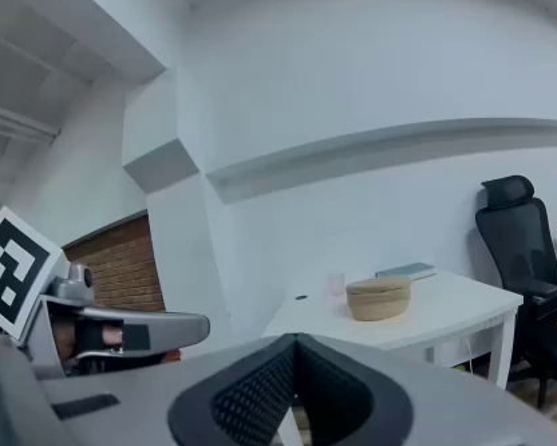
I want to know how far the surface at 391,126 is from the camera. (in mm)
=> 851
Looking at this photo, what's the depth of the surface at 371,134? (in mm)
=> 919
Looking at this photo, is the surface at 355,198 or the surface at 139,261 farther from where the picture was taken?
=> surface at 139,261
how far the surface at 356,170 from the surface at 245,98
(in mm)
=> 719
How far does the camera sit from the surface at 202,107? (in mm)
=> 1067
